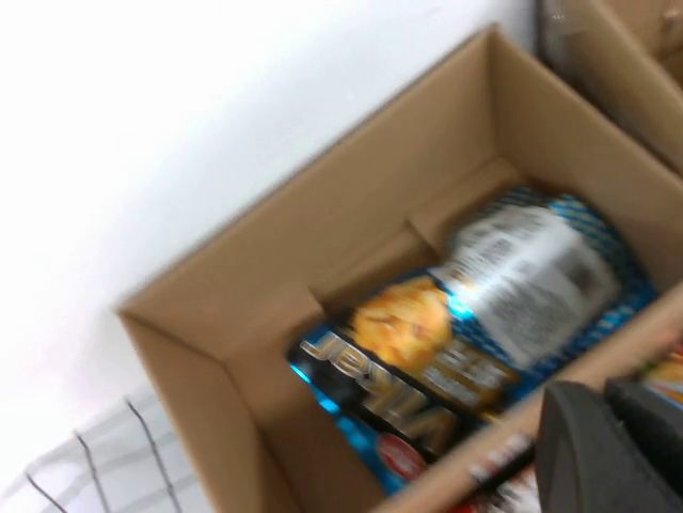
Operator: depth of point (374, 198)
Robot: 0.493 m.
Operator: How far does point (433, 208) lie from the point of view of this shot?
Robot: 0.533 m.
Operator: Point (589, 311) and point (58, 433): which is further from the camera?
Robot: Point (58, 433).
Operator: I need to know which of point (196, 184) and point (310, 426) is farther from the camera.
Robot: Point (310, 426).
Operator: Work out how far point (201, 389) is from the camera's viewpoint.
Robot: 0.456 m.
